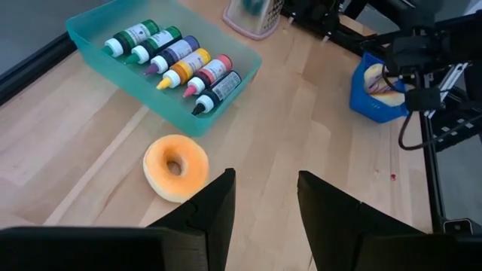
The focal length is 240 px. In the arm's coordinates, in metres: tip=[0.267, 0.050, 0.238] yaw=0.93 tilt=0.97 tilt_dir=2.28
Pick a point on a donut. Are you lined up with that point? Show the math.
Donut: at (175, 149)
Where the gripper would land, going straight down: (191, 257)
Gap right in the picture ≈ -0.043 m
Gap up in the picture ≈ 0.129 m
Picture right, in the arm's axes = (cos(yaw), sin(yaw)) = (cos(0.93), sin(0.93)) = (0.598, 0.802)
Picture up, in the arm's axes = (-sin(yaw), cos(yaw)) = (-0.802, 0.598)
Move = gap right × picture right + gap up × picture up = -0.043 × (0.598, 0.802) + 0.129 × (-0.802, 0.598) = (-0.129, 0.043) m
Goal = tip + move = (0.267, 0.050) + (-0.129, 0.043) = (0.138, 0.093) m
Length of the move = √((-0.129)² + 0.043²) = 0.136 m
Lined up (within 0.02 m)? 0.136 ≥ 0.02, so no
